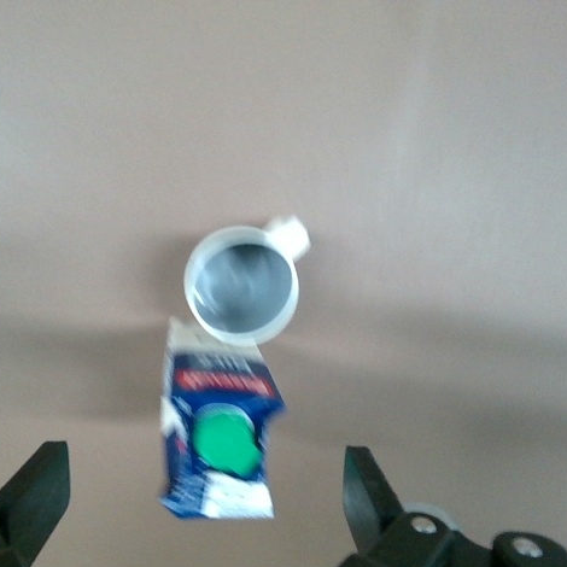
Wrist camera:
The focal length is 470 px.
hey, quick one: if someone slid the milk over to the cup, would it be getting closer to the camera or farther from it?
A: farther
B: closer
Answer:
A: farther
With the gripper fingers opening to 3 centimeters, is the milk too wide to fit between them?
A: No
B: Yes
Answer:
B: Yes
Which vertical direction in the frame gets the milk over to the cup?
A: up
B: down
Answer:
A: up
